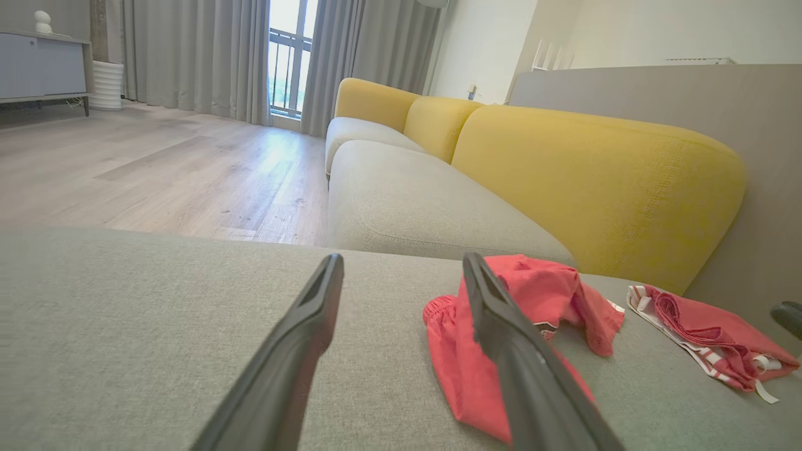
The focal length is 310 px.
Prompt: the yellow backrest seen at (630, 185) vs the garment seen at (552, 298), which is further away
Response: The yellow backrest.

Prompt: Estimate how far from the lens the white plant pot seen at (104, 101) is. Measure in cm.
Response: 225.1 centimeters.

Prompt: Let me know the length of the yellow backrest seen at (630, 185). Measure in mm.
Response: 1105 millimeters.

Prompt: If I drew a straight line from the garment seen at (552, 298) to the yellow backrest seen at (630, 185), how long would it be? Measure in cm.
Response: 63.3 centimeters.

